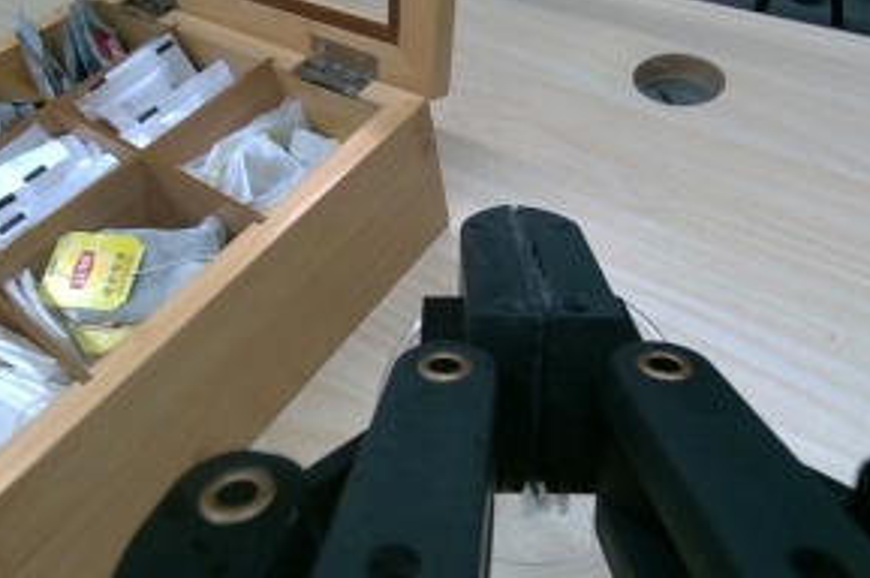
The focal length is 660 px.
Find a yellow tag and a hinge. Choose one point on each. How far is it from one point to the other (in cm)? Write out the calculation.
Yellow tag: pixel (91, 269), depth ≈ 23.0 cm
Hinge: pixel (338, 67), depth ≈ 27.9 cm
Offset across the image ≈ 11.4 cm
Depth offset = 27.9 - 23.0 = 4.9 cm
Distance = √(offset across the image² + depth offset²) = √(11.4² + 4.9²) = 12.4 cm
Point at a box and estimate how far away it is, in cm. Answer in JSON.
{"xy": [179, 395], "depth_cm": 20.4}
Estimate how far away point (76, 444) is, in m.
0.178
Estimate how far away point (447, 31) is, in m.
0.250
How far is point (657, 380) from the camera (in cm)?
6.8
